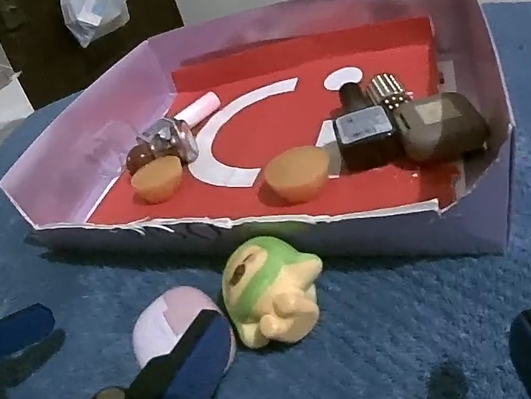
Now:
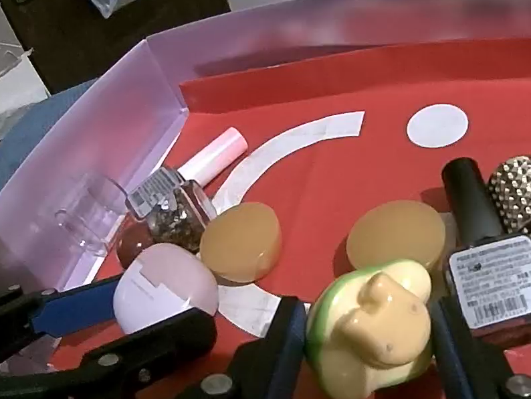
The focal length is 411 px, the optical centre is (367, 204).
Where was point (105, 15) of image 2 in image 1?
[84, 45]
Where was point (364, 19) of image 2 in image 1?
[296, 18]
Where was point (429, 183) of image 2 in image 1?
[335, 106]
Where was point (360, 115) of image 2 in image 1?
[295, 80]
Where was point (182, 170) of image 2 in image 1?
[176, 116]
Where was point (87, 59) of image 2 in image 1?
[67, 85]
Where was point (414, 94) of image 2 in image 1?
[330, 63]
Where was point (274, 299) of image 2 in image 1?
[238, 170]
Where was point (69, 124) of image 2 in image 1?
[95, 90]
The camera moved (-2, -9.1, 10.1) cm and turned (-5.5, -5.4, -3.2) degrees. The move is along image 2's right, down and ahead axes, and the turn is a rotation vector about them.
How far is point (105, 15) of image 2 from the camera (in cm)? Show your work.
Match in image 1: (84, 45)
Lens distortion: too large to triangulate
Estimated depth ≈ 77.1 cm
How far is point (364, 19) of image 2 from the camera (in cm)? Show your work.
Match in image 1: (296, 18)
Lens distortion: too large to triangulate
Estimated depth ≈ 21.1 cm
